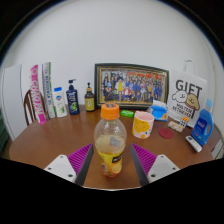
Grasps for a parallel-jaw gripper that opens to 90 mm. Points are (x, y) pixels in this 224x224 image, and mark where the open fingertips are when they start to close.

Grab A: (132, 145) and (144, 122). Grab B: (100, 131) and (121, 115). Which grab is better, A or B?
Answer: B

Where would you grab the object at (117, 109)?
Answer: [[93, 118], [127, 127]]

